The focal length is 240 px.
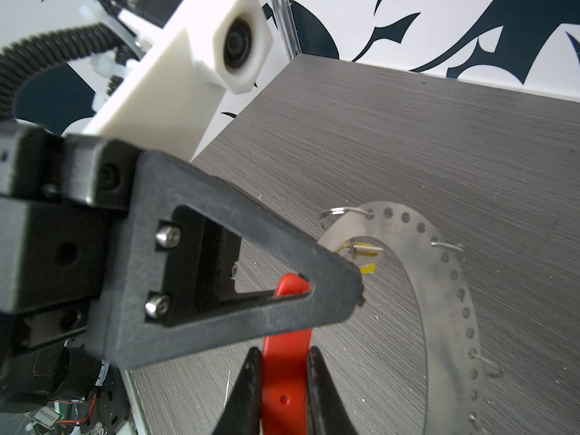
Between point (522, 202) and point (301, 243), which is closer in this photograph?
point (301, 243)

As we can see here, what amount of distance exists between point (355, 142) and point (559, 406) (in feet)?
1.262

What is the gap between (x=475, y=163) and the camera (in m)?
0.360

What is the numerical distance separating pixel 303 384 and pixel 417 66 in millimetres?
612

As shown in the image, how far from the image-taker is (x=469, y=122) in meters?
0.397

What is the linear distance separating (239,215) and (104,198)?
38 mm

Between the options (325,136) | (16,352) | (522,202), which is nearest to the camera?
(16,352)

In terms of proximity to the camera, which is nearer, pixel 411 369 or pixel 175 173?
pixel 175 173

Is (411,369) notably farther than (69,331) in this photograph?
Yes

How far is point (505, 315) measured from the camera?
26.5cm

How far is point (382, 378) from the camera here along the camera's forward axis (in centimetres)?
26.9

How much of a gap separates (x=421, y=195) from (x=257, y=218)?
1.144 ft

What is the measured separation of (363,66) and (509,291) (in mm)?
495

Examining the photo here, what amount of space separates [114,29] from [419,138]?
1.400 ft

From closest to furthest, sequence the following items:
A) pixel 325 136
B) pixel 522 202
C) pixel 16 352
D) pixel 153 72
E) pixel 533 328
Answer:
pixel 16 352 → pixel 153 72 → pixel 533 328 → pixel 522 202 → pixel 325 136

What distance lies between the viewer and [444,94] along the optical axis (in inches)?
17.34

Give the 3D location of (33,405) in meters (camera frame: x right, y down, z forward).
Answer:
(-0.314, 0.216, 0.284)

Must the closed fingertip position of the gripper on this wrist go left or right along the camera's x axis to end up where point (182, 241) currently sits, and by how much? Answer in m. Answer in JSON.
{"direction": "left", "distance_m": 0.033}

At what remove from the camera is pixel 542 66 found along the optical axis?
1.270ft

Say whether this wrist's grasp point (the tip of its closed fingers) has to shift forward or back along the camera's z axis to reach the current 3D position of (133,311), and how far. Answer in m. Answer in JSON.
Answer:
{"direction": "back", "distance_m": 0.018}

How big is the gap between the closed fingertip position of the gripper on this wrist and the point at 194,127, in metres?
0.104

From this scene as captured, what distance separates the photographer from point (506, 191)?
1.076 feet

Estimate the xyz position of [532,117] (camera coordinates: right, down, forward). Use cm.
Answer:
(35.1, -13.5, 36.8)

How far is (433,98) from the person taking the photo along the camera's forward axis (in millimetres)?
445

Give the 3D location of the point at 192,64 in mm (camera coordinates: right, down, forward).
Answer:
(-40, -58, 99)

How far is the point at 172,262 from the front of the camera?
81 millimetres

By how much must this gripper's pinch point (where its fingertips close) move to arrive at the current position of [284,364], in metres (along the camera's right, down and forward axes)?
(0.002, -0.006, -0.014)
